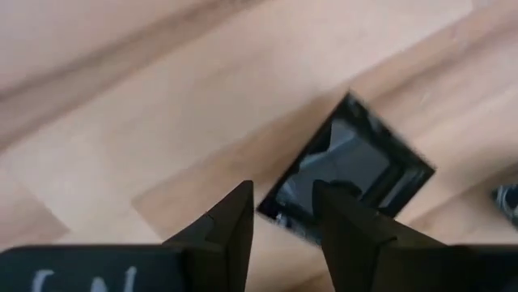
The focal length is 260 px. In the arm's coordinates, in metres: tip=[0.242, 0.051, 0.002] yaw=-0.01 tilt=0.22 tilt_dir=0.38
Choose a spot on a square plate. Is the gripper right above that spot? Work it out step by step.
Square plate: at (354, 153)
Spot straight below the gripper: (284, 194)
Offset right in the picture ≈ 0.030 m
Offset up in the picture ≈ 0.016 m
Picture right, in the arm's axes = (cos(yaw), sin(yaw)) = (cos(-0.01), sin(-0.01)) = (1.000, -0.010)
Picture up, in the arm's axes = (-sin(yaw), cos(yaw)) = (0.010, 1.000)
Move = offset right × picture right + offset up × picture up = 0.030 × (1.000, -0.010) + 0.016 × (0.010, 1.000) = (0.030, 0.016) m
New position = tip + move = (0.242, 0.051) + (0.030, 0.016) = (0.272, 0.067) m
Distance to move = √(0.030² + 0.016²) = 0.034 m
Lined up (within 0.02 m)? 0.034 ≥ 0.02, so no
